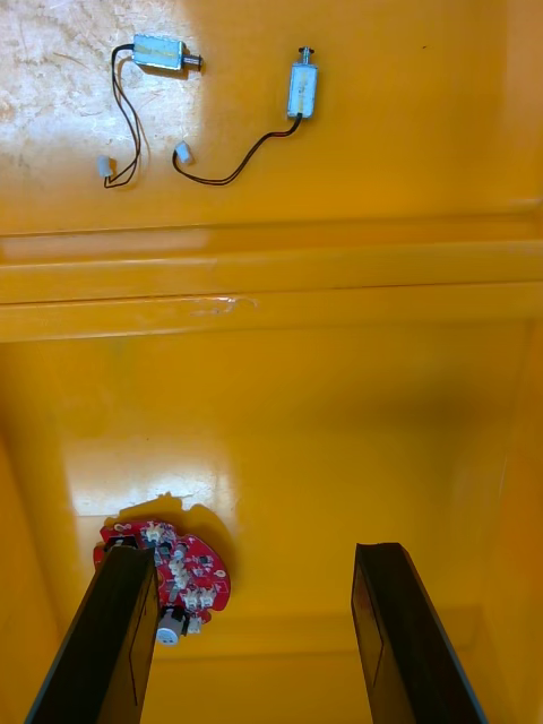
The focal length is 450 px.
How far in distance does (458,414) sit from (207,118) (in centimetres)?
20.6

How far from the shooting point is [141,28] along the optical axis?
190 millimetres

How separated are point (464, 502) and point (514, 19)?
253 millimetres

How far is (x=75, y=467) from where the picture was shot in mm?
267

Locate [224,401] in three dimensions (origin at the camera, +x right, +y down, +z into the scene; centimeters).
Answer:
(-2.0, 2.8, 25.2)

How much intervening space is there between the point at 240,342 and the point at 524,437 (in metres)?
0.173

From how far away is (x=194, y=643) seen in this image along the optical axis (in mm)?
320

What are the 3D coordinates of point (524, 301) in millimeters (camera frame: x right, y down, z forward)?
(98, -18, 164)

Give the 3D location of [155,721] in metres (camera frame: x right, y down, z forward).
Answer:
(-0.070, 0.247, 0.293)

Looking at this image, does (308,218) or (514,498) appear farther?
(514,498)

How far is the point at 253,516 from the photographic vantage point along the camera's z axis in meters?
0.280

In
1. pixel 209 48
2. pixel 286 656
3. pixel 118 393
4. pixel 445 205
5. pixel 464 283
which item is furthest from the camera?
pixel 286 656

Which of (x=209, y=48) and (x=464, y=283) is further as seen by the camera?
(x=209, y=48)

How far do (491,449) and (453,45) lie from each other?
21.2 centimetres

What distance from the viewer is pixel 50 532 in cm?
28.5

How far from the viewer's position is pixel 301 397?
0.251 meters

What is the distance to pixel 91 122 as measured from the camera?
0.203 metres

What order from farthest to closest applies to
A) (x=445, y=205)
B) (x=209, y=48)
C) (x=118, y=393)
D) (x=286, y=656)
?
(x=286, y=656) → (x=118, y=393) → (x=445, y=205) → (x=209, y=48)

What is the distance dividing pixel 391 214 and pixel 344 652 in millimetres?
306

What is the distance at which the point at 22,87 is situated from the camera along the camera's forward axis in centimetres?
19.7

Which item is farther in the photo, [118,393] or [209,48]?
[118,393]

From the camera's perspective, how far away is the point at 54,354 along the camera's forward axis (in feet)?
0.794

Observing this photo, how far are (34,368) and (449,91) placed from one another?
0.820ft
